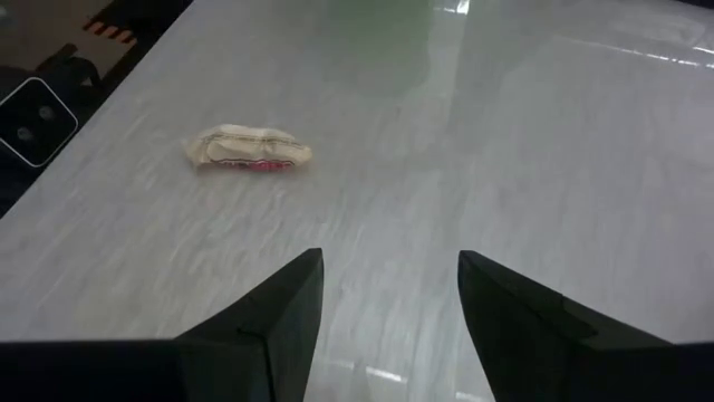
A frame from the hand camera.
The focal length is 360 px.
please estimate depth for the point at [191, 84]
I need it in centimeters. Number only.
27.8
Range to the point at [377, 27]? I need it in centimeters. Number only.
34.5
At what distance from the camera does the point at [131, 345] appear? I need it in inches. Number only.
1.4
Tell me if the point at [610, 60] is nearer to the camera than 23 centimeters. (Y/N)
N.
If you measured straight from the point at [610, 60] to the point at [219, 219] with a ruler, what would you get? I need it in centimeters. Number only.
40.4
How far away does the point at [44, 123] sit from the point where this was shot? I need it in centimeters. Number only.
22.1
